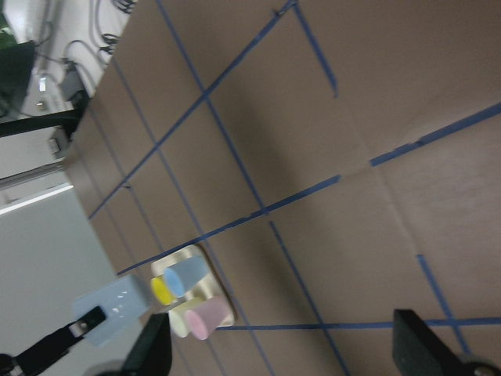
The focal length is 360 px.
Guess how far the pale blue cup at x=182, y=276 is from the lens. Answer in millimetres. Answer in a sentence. The z-distance from the camera to the pale blue cup at x=182, y=276 is 747 millimetres.
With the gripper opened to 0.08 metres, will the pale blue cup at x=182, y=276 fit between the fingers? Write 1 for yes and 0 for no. 1
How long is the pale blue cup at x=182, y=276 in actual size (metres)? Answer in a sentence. Physically, the pale blue cup at x=182, y=276 is about 0.092 metres in length.
